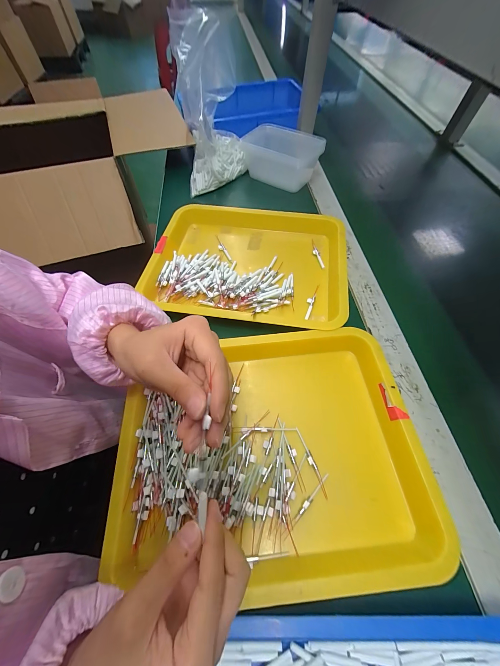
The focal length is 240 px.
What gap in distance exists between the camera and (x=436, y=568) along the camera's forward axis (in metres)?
0.215

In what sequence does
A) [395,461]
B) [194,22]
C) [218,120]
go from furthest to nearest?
[218,120] > [194,22] > [395,461]

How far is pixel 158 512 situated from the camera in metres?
0.257

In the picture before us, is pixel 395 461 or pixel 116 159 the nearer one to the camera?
pixel 395 461

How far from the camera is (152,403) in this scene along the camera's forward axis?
0.308m

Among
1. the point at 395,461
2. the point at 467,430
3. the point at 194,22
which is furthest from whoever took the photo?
the point at 467,430

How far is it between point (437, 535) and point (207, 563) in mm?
219

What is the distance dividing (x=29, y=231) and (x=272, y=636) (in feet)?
2.448

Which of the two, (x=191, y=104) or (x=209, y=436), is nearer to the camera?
(x=209, y=436)

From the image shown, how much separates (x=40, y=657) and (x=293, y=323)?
35.1 cm

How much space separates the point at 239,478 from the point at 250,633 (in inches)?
4.42

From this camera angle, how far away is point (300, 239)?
1.579ft

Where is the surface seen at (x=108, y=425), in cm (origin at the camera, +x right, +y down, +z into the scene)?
(-18.8, 12.2, 32.2)

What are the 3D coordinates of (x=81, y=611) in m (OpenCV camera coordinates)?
(-0.125, 0.206, 0.180)

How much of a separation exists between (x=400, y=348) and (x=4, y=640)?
1.557 feet

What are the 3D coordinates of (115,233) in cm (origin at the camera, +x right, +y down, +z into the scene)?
(-31.6, -23.3, 57.3)

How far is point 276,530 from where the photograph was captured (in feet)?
0.819

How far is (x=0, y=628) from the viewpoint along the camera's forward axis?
164mm

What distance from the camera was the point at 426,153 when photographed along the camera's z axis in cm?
76.4

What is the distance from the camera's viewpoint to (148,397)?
312mm

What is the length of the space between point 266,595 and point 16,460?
0.239 m

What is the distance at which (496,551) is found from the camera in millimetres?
245

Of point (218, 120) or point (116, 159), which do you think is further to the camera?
point (218, 120)
